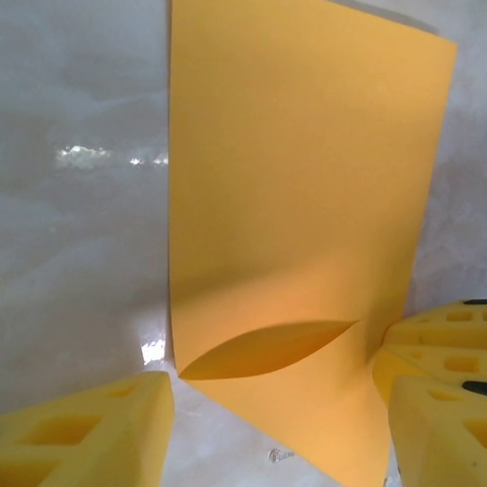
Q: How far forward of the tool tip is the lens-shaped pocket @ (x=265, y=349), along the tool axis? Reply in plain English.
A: The remaining forward travel before the fingers are even with the lens-shaped pocket @ (x=265, y=349) is 1.0 in.
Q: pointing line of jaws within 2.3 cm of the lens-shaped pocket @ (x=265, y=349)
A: Yep
